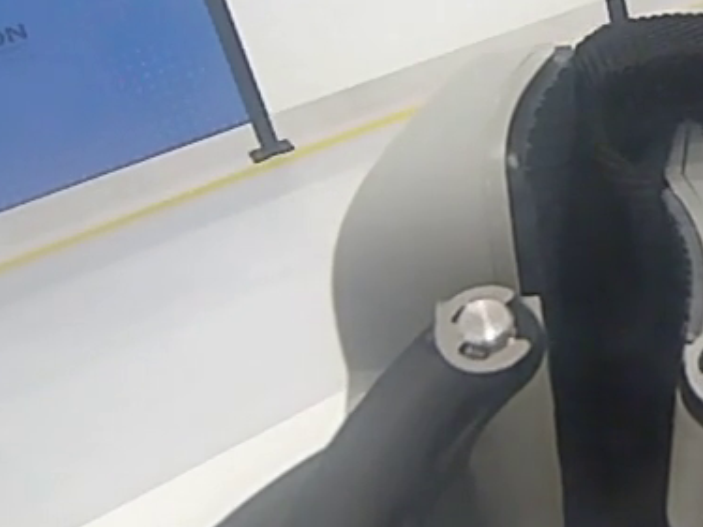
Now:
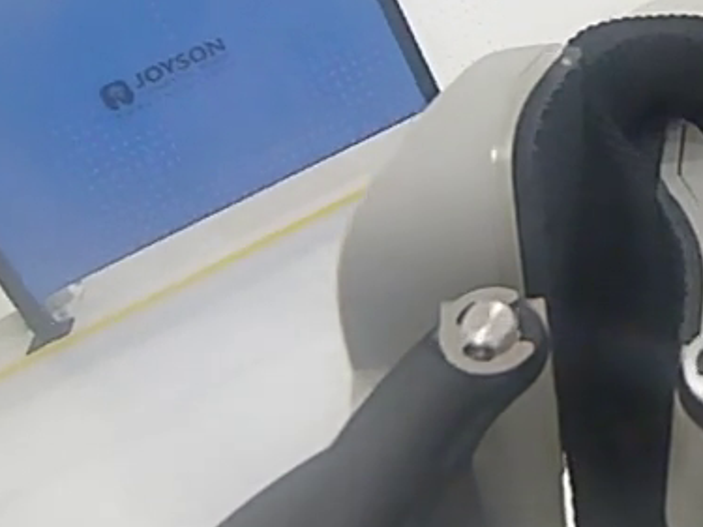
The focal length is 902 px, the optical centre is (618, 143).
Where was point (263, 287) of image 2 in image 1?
[44, 298]
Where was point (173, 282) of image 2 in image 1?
out of view
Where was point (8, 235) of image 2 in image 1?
out of view
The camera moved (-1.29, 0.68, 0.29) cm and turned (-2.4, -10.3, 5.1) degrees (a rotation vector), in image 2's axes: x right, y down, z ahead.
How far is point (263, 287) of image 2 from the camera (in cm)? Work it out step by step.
Same point in image 1: (44, 298)
Lens distortion: too large to triangulate
Estimated depth ≈ 264.4 cm
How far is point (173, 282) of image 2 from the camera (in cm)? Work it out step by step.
Same point in image 1: out of view, so can't triangulate
Estimated depth ≈ 300.1 cm
